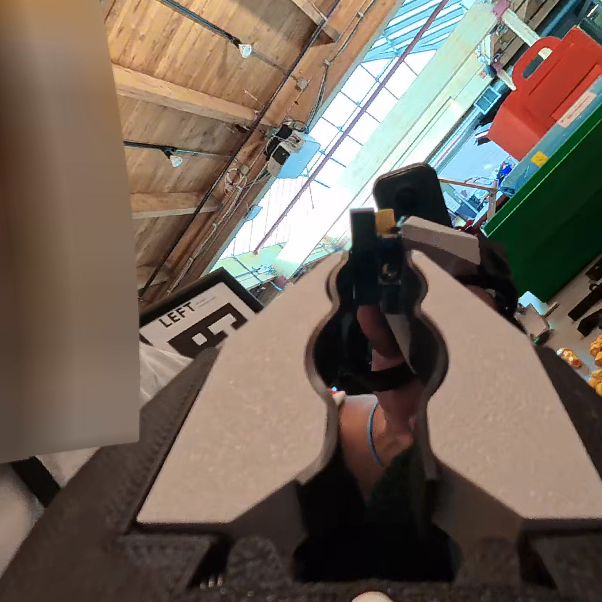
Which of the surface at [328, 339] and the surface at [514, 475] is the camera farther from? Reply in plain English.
My answer is the surface at [328, 339].
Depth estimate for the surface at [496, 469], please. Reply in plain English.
I'd estimate 65 millimetres.
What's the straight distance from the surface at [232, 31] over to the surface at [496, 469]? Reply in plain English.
About 4980 millimetres, straight-line.
